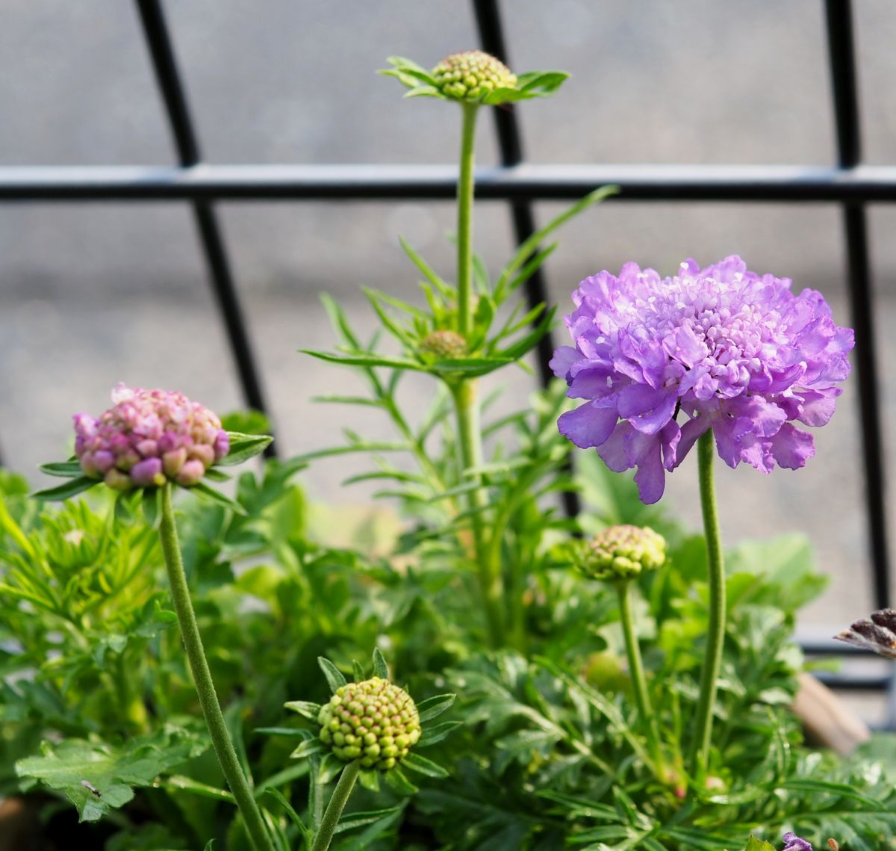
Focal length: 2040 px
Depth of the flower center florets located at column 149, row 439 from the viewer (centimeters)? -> Close to 29.5 cm.
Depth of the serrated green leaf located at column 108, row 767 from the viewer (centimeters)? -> Close to 35.2 cm.
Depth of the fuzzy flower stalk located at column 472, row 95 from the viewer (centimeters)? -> Close to 35.2 cm.
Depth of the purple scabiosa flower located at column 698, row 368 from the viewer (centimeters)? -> Close to 30.9 cm.
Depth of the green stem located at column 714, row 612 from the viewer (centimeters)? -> Close to 33.6 cm.
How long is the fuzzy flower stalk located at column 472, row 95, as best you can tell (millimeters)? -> Somewhere around 105 mm.
